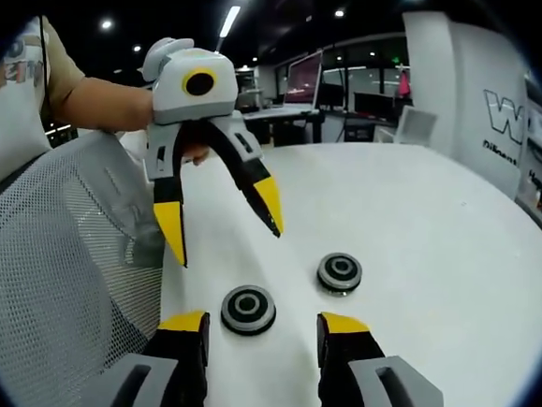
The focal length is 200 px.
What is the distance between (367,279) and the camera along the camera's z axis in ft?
0.568

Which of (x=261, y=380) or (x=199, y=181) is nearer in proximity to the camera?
(x=261, y=380)

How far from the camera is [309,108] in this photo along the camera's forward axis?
634 millimetres

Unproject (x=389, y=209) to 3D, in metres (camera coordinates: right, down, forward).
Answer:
(0.197, 0.007, 0.286)

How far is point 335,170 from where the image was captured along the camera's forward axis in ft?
1.410

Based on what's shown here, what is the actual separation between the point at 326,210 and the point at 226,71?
224 mm

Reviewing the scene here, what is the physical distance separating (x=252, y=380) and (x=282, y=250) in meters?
0.141

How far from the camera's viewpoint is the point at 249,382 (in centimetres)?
9.5

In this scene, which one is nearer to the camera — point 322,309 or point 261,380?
point 261,380

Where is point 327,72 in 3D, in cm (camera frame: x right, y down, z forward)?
(125.2, -290.1, 354.7)

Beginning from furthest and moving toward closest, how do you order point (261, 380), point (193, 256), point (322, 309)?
point (193, 256) > point (322, 309) > point (261, 380)

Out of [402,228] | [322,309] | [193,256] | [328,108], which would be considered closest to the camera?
[322,309]

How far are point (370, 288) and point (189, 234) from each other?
223 mm

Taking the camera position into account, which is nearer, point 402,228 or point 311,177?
point 402,228

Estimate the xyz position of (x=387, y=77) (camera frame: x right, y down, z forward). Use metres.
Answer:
(2.023, -2.226, 2.483)

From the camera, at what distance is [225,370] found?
102 millimetres

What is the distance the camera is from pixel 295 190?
343 millimetres

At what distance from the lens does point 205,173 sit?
0.436 m

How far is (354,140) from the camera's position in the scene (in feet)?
6.437

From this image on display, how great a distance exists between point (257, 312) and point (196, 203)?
0.763 ft

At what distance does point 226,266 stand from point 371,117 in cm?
233.1

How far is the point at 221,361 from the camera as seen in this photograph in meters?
0.108

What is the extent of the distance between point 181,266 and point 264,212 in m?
0.115
